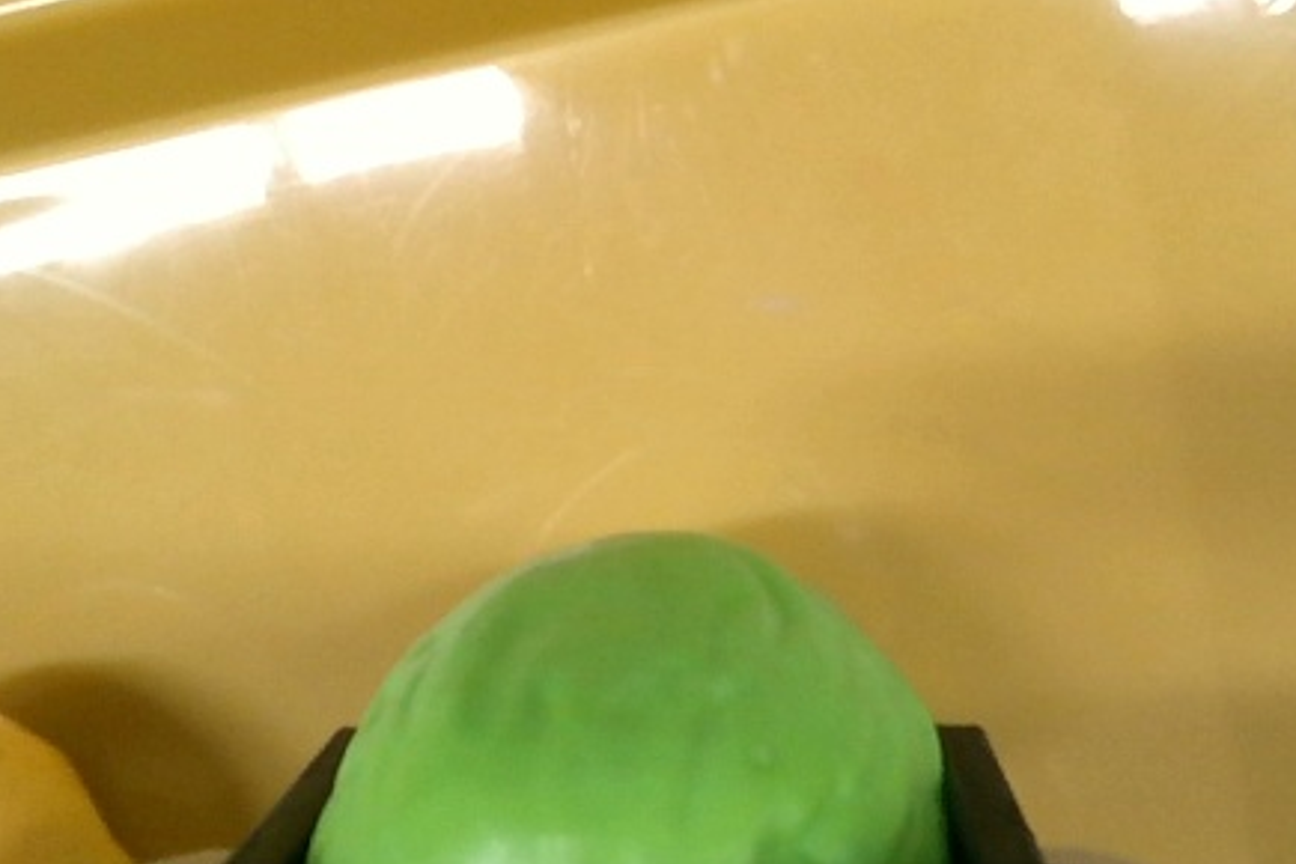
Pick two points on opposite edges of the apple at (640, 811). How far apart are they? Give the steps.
True span ≈ 6.5 cm
Edges: (323, 811), (942, 811)
Apparent span = 942 − 323 = 619 px
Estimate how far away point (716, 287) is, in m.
0.176
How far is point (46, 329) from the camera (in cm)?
18.0
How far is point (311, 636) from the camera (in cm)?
18.3
